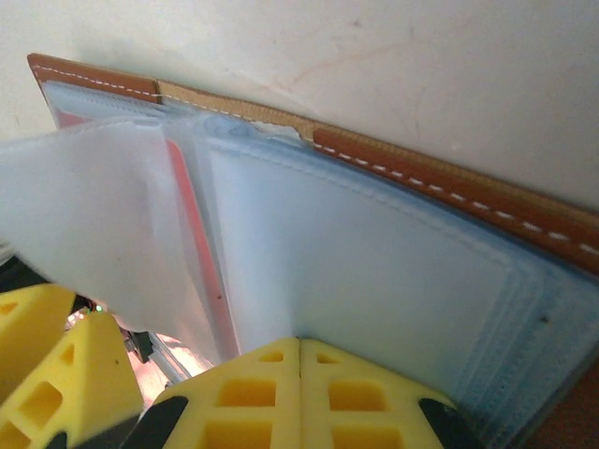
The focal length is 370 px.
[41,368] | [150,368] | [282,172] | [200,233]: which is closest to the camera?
[282,172]

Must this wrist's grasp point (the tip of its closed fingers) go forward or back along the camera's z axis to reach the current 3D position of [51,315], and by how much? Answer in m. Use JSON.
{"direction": "forward", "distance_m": 0.041}

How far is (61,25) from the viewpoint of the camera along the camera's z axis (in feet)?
0.373

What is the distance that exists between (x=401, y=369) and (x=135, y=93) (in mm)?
83

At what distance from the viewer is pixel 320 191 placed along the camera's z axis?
0.198 feet

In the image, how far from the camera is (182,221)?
0.305ft

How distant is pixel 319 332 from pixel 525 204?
0.171ft

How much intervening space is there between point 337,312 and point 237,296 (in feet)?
0.109

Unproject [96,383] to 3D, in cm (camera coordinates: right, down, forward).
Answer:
(-6.4, 5.1, 11.7)

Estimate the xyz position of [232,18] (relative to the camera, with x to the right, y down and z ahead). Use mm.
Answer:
(-11, -36, 63)

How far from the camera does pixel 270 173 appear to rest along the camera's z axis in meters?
0.065

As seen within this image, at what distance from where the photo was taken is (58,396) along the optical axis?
0.381ft

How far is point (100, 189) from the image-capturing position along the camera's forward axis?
0.099m

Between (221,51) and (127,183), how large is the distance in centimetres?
4.5

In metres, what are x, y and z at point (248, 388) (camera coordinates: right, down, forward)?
(-0.010, 0.032, 0.071)

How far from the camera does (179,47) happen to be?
0.077 meters

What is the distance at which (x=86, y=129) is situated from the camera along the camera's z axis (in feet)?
0.286

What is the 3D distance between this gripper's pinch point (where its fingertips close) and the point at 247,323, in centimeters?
1.8

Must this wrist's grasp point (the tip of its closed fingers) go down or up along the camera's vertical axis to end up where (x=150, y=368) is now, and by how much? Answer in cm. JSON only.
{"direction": "down", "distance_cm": 9.9}

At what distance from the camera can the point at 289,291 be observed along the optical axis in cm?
8.0

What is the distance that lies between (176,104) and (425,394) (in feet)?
0.250

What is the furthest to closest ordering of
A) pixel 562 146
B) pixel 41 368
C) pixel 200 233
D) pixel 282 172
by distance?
pixel 41 368 → pixel 200 233 → pixel 282 172 → pixel 562 146

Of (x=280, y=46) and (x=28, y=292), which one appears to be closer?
(x=280, y=46)

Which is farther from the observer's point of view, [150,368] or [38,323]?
[150,368]

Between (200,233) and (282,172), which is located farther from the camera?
(200,233)

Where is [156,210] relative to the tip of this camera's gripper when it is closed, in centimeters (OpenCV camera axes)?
(-3.9, -3.7, 0.3)

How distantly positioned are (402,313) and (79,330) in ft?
0.359
